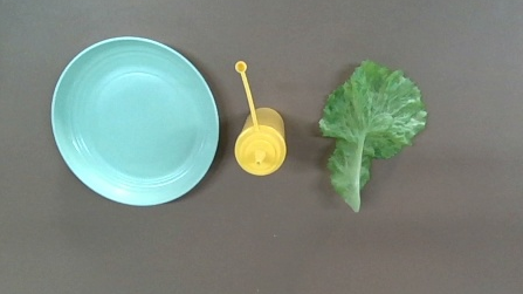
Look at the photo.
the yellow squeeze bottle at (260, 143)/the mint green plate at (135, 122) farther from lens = mint green plate
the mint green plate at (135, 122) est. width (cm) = 20
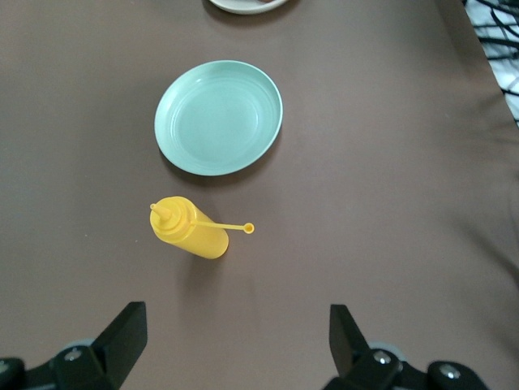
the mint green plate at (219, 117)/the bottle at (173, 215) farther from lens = mint green plate
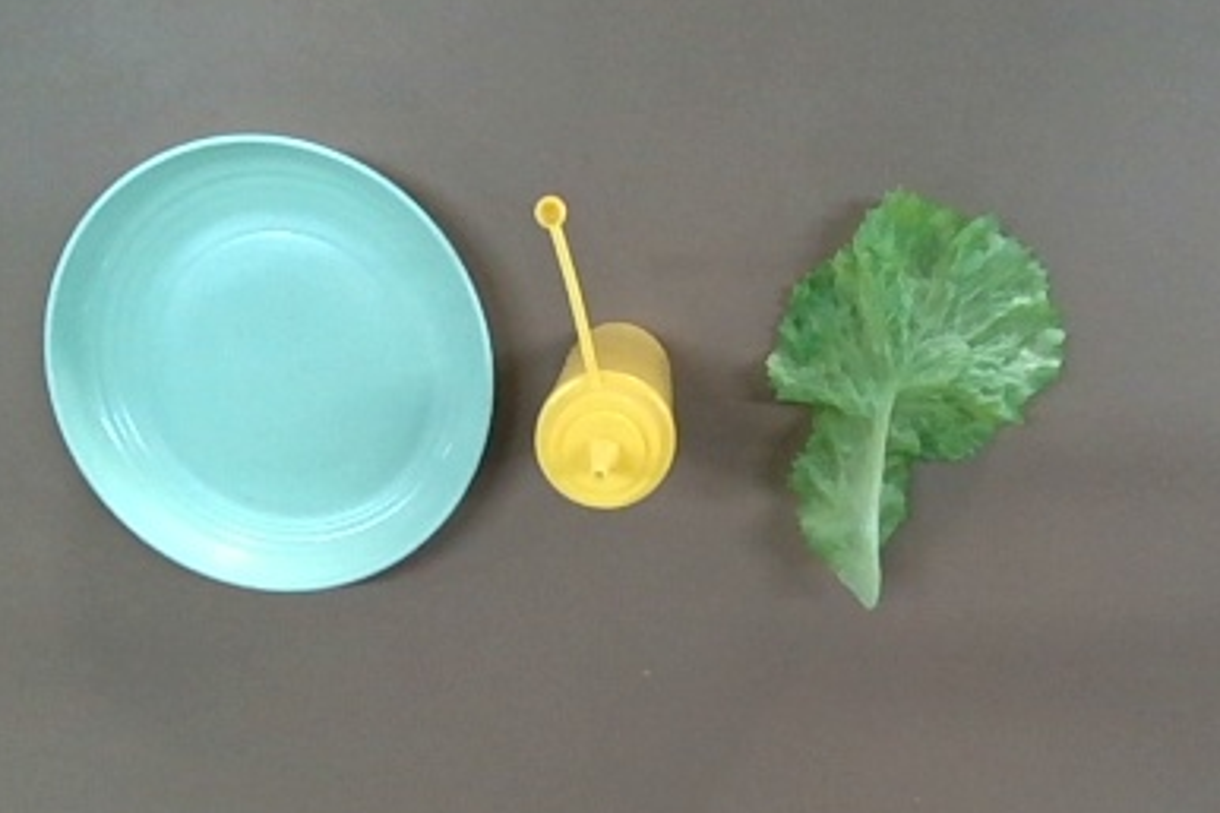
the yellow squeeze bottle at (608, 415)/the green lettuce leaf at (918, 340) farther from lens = green lettuce leaf
